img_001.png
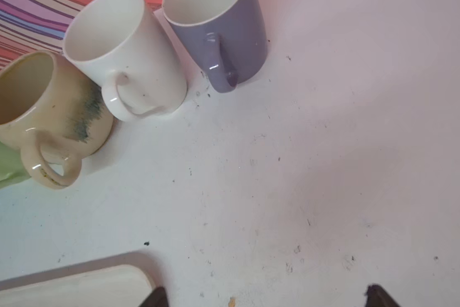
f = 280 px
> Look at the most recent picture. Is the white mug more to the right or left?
Left
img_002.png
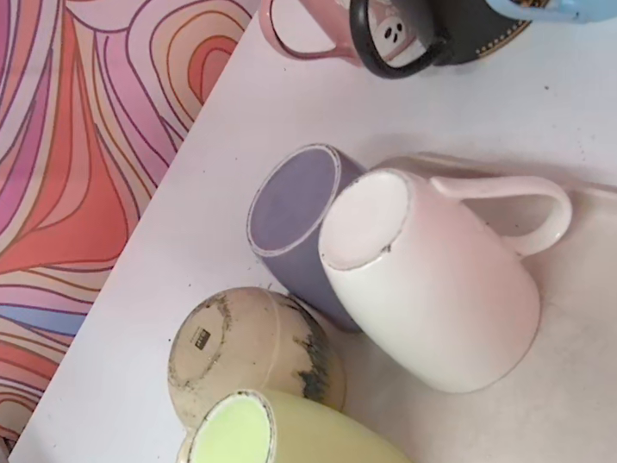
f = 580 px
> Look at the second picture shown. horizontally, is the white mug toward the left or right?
Right
